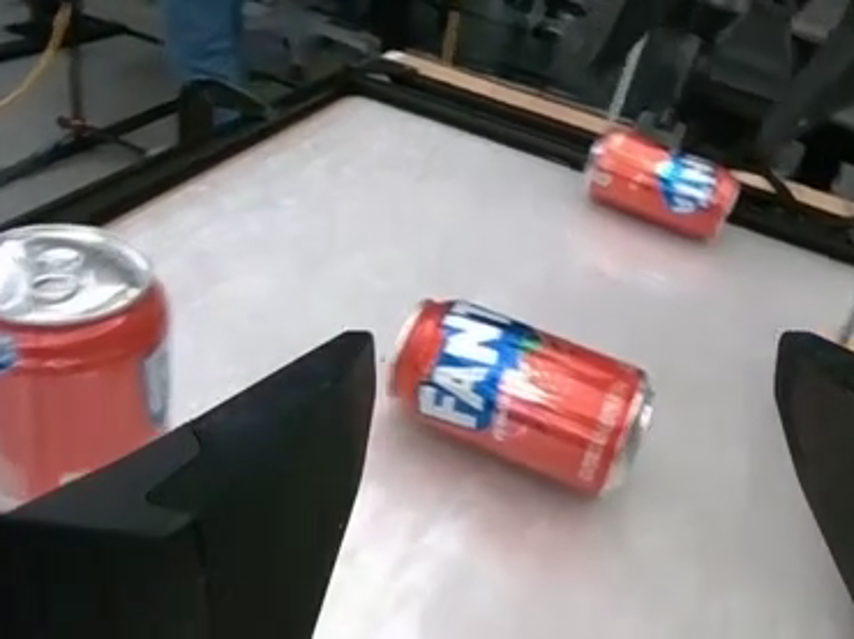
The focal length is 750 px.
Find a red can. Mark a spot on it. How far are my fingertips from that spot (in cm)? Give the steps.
Where the fingertips would meet: at (572, 361), depth: about 11.0 cm
Red can: at (520, 393), depth: about 34.9 cm
Ahead = object depth - fingertip depth = 34.9 - 11.0 = 23.9 cm
Right of the fingertips: about -0.2 cm
Down from the fingertips: about 5.7 cm
Total distance = sqrt(ahead^2 + right^2 + down^2) = sqrt(23.9^2 + (-0.2)^2 + 5.7^2) = 24.6 cm
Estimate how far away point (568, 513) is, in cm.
36.2
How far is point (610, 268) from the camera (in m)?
0.572
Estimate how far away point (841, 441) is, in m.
0.088
